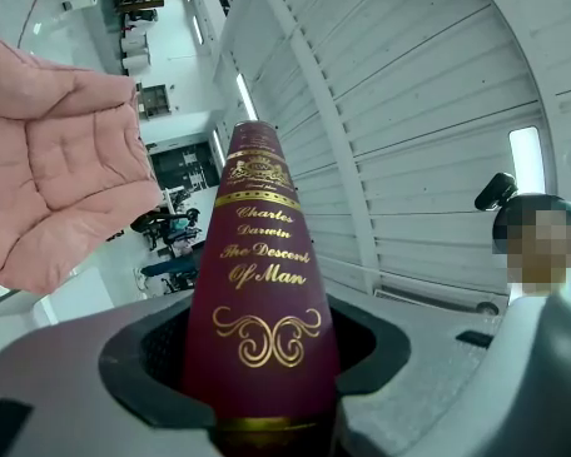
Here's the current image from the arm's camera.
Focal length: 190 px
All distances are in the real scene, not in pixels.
- est. distance pixel column 393, row 225 to pixel column 311, row 84: 2.0m
- distance camera to pixel column 372, row 219: 2.4m
- depth of pixel column 311, row 84: 2.0m
- pixel column 372, row 219 / pixel column 293, row 242 distance: 2.6m
- depth of pixel column 393, row 225: 2.2m
- distant one of pixel column 293, row 242, pixel column 406, row 142: pixel column 406, row 142
- pixel column 160, row 103 camera depth: 3.4m
